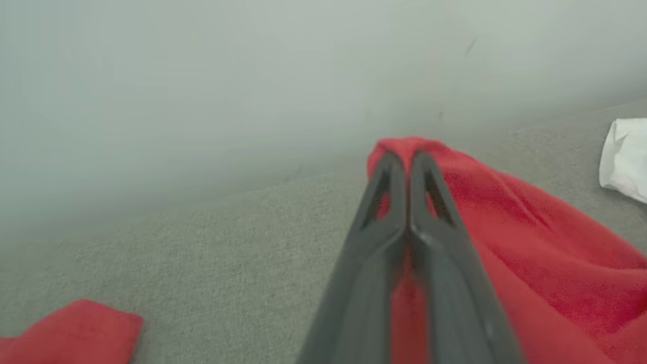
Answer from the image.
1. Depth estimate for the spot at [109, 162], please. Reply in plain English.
The depth of the spot at [109, 162] is 0.444 metres.
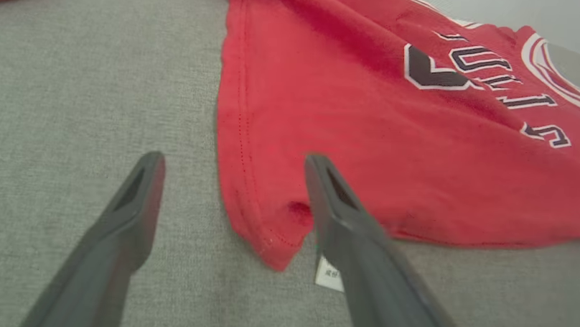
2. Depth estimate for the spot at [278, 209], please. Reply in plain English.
The depth of the spot at [278, 209] is 0.160 metres.
